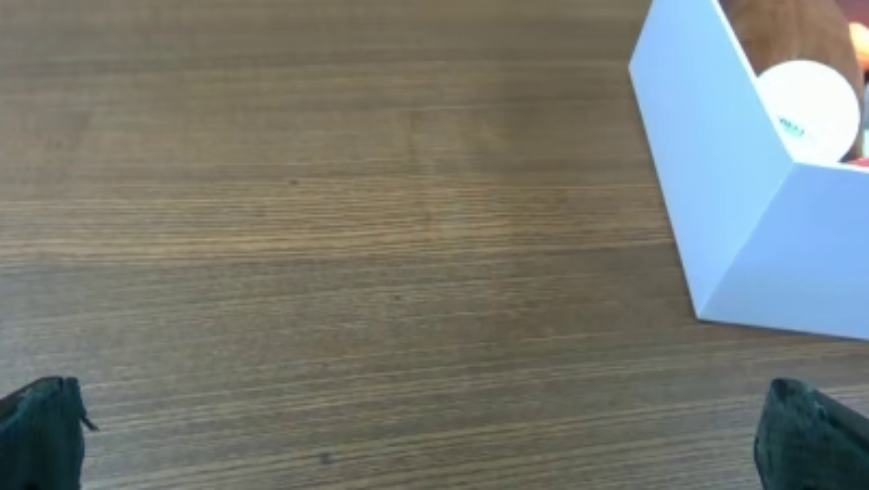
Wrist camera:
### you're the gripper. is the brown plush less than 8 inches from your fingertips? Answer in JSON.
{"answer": false}

